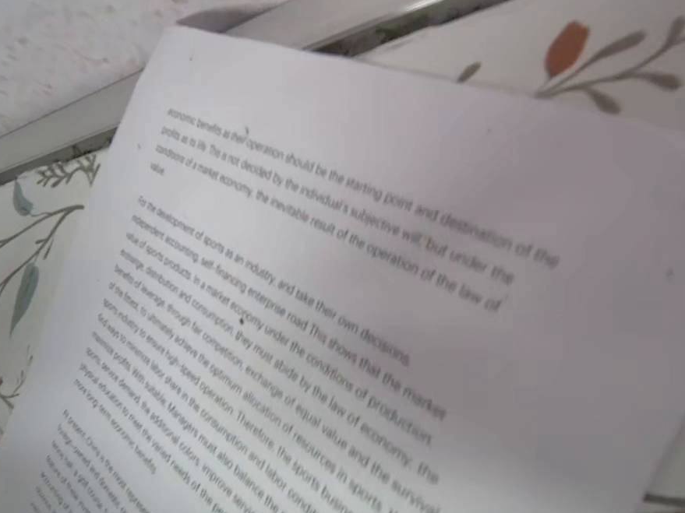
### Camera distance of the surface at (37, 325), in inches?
The camera is 8.7 inches from the surface at (37, 325).

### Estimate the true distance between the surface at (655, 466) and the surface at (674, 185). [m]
Roughly 0.050 meters.

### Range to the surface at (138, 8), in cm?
Approximately 22.4 centimeters.

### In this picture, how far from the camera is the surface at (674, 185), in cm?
I'd estimate 10.3 centimeters.

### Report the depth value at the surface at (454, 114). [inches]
That's 5.2 inches.

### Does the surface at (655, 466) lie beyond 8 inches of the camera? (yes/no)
No.

